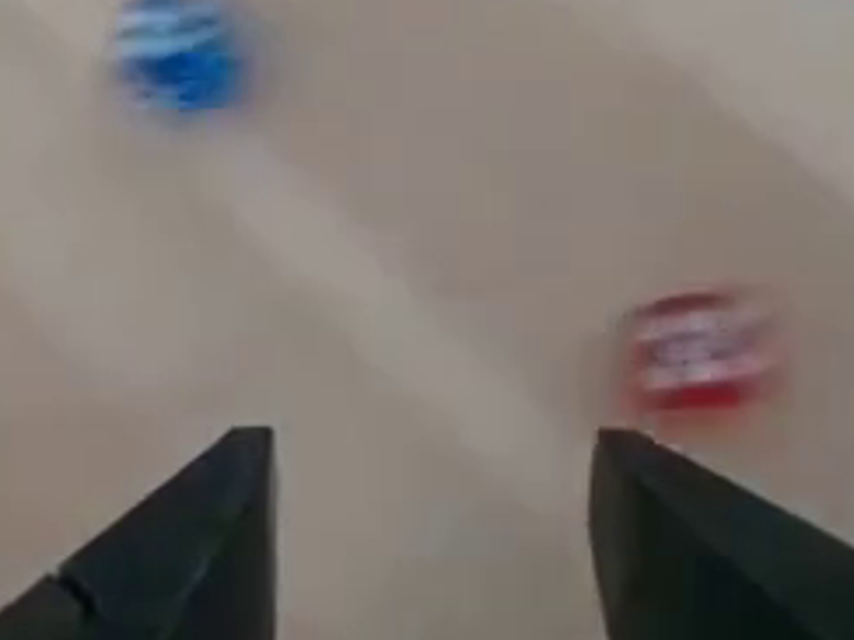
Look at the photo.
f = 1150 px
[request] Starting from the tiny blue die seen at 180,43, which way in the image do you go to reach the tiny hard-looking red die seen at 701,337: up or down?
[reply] down
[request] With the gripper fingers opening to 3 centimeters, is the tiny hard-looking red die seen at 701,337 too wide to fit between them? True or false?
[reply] False.
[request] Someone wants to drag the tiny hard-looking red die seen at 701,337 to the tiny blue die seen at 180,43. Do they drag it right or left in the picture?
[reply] left
